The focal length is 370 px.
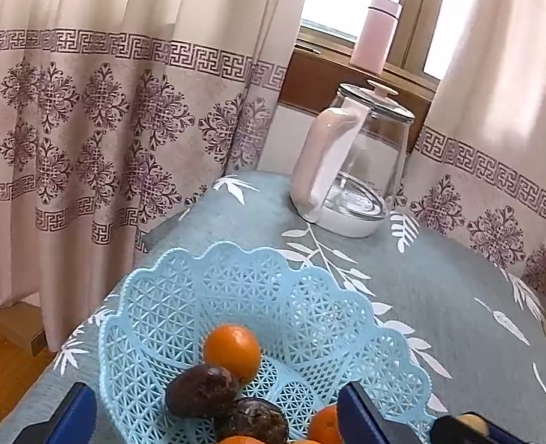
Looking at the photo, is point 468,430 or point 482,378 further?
point 482,378

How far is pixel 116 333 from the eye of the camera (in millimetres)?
171

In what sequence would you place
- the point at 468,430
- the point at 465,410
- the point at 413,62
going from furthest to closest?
1. the point at 413,62
2. the point at 465,410
3. the point at 468,430

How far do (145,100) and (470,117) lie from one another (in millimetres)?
610

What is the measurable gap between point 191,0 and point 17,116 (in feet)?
1.680

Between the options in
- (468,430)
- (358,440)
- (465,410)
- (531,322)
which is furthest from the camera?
(531,322)

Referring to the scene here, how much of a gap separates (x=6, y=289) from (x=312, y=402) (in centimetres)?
105.8

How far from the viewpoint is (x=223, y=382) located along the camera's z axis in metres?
0.177

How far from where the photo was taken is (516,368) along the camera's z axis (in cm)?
36.8

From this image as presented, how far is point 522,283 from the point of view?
0.607 m

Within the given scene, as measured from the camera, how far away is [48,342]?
88.7 centimetres

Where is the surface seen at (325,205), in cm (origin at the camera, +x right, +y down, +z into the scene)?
(7.1, -2.3, 49.5)

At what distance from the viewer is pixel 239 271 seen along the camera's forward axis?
0.272m

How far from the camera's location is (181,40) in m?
0.605

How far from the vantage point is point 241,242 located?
37.9 centimetres

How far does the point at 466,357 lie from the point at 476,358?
0.020 metres

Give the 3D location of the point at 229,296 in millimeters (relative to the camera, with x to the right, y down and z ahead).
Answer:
(-32, 55, 266)

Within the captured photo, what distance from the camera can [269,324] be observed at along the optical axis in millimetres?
276

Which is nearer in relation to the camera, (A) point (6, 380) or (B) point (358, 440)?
(B) point (358, 440)

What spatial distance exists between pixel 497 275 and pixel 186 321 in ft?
1.934

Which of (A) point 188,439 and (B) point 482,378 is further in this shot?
(B) point 482,378

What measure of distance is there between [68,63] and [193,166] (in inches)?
12.99

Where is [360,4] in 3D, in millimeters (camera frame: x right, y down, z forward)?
(217, -508, 737)
